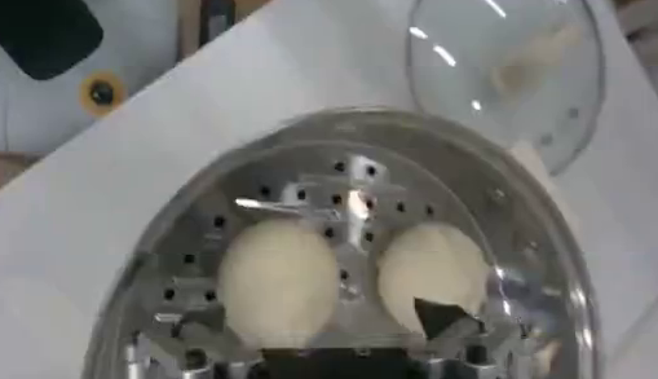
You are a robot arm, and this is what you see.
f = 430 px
Find the depth of point x=371, y=58.
Approximately 48.4 cm

What's the camera's distance to point x=586, y=273?
Approximately 27.7 cm

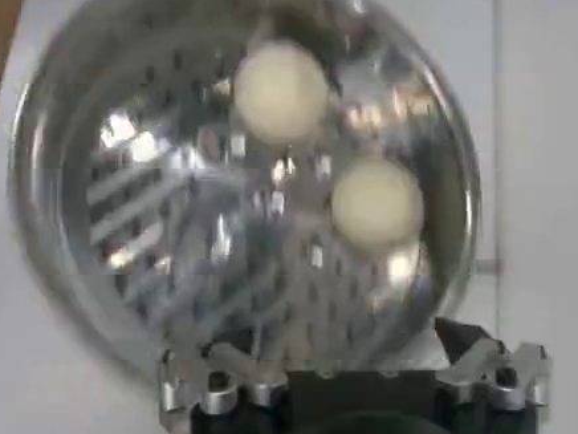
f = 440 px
Find the depth of point x=386, y=109.
Approximately 36.9 cm

What's the camera's distance to point x=125, y=40?
Approximately 31.9 cm

